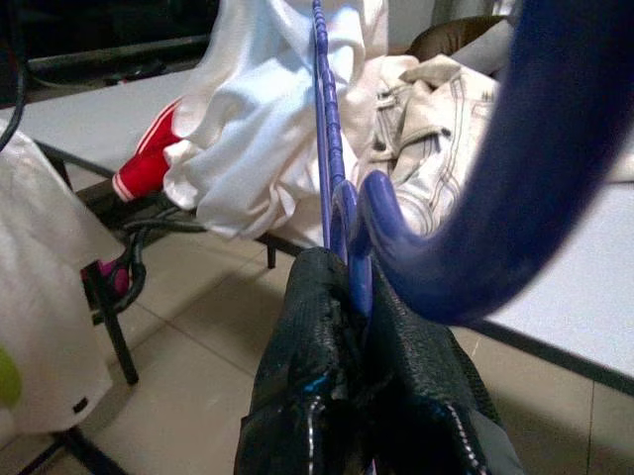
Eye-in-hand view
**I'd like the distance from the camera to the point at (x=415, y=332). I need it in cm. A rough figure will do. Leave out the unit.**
7

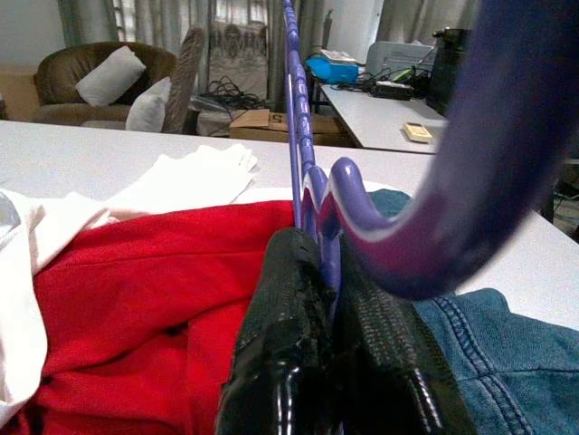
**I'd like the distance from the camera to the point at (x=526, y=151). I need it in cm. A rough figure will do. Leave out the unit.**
6

